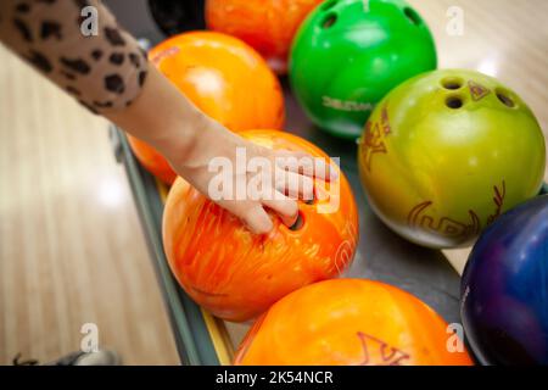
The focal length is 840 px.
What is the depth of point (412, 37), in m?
1.176
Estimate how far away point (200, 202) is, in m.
0.948
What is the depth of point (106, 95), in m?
0.737
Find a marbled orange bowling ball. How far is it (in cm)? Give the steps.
Location: (351, 328)
Opposite edges: (251, 328), (453, 335)
Size in the image = sqrt((453 - 251)**2 + (335 - 328)**2) = 202 px
Actual size ~ 20.0 cm
Distance from the camera = focal length * actual size / size in the image = 840 * 20.0 / 202 = 83.2 cm
